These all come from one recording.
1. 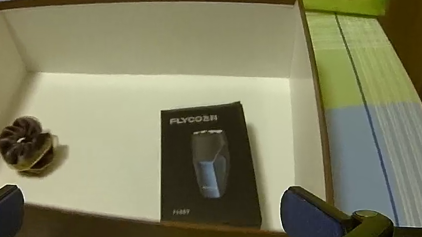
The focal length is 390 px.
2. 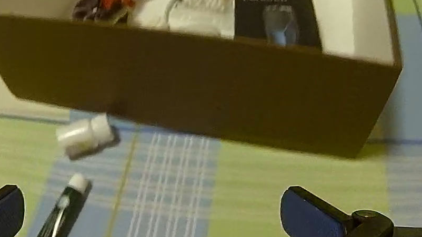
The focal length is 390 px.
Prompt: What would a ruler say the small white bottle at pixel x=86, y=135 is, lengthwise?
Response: 2.0 inches

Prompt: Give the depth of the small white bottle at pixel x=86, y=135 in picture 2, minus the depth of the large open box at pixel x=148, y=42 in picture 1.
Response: -4.0 inches

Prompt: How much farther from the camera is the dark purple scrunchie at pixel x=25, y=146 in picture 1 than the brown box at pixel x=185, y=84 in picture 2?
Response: 3.6 inches

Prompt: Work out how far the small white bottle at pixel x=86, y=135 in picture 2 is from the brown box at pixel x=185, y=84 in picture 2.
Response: 4.1 inches

